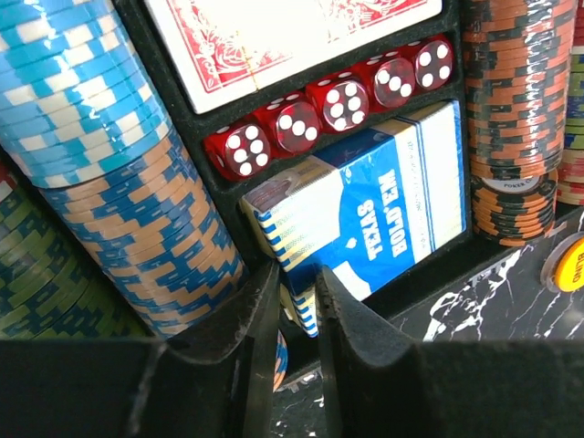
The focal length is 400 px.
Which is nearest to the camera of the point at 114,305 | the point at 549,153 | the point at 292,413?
the point at 114,305

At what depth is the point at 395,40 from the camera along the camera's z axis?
13.1 centimetres

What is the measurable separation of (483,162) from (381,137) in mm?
51

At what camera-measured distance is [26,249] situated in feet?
0.34

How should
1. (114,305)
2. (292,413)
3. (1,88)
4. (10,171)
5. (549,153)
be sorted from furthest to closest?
(292,413), (549,153), (114,305), (10,171), (1,88)

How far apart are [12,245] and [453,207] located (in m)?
0.16

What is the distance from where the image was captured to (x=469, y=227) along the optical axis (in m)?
0.18

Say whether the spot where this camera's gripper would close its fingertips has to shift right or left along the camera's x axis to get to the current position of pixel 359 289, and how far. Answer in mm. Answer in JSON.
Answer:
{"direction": "right", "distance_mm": 27}

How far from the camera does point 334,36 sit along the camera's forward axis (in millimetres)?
122

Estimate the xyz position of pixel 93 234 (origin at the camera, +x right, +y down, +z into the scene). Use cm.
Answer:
(-5.2, 0.4, 10.4)

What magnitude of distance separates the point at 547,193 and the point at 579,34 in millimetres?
63

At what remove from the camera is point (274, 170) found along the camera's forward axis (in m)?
0.14

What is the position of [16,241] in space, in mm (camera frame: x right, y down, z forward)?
(-70, 6, 102)

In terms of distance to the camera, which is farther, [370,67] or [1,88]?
[370,67]

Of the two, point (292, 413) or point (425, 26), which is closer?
point (425, 26)

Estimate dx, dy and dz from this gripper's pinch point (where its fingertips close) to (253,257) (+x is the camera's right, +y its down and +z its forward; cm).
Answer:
(-1.6, -0.5, -0.5)

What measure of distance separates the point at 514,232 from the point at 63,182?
175 millimetres

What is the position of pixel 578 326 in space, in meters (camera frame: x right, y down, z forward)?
(0.260, 0.097, 0.345)

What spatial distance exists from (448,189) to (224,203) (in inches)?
3.71

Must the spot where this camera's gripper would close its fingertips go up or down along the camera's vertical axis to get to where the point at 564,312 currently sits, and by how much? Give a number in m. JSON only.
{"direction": "down", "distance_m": 0.060}

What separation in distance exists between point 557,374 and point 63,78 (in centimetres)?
9.8

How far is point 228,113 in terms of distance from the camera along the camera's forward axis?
123 mm

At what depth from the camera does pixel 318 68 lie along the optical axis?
13.0cm

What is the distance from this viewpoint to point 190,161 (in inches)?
4.59

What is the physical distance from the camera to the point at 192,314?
12.4 centimetres

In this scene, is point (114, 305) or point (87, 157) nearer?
point (87, 157)

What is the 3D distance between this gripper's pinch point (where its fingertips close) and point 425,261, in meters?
0.07
